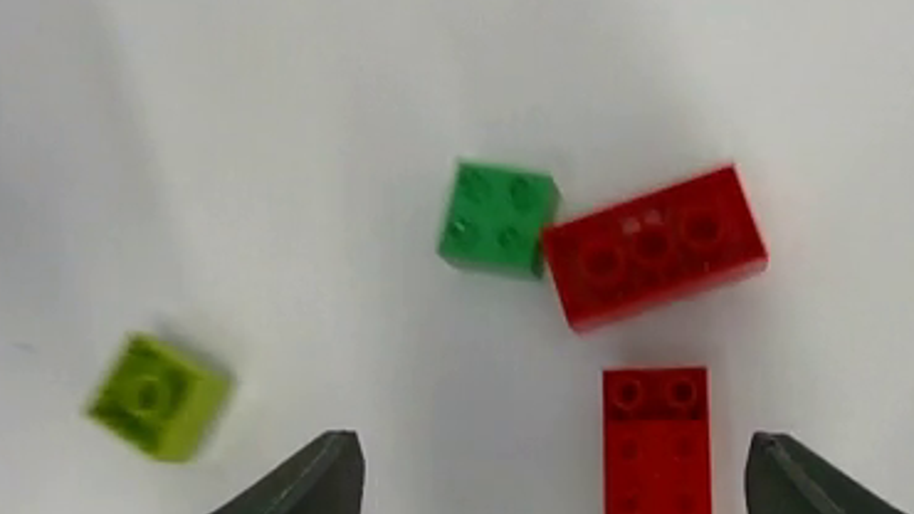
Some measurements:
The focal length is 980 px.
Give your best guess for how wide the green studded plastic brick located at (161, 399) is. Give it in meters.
Approximately 0.035m

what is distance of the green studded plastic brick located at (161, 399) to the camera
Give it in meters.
Approximately 0.310m

